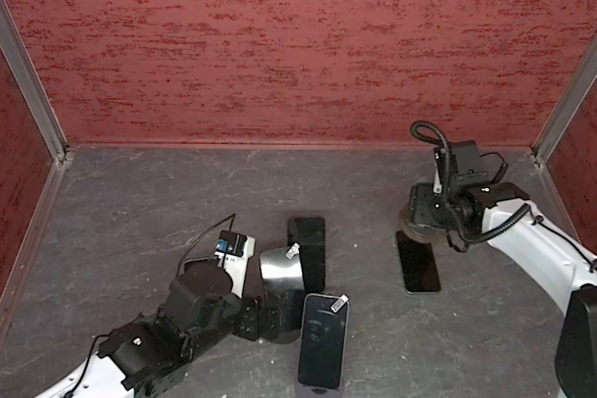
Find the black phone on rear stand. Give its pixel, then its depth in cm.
(311, 233), 93.8 cm
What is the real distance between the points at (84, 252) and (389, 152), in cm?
73.5
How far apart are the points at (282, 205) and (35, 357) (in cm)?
56.4
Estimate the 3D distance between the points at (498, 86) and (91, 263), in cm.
95.6
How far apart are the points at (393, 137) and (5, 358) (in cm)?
94.8
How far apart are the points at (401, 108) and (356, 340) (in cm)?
54.5
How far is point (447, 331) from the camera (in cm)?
94.1
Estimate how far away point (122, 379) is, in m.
0.53
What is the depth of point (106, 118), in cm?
120.7
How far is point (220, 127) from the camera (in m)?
1.22
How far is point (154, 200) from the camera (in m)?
1.14
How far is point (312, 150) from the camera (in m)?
1.24
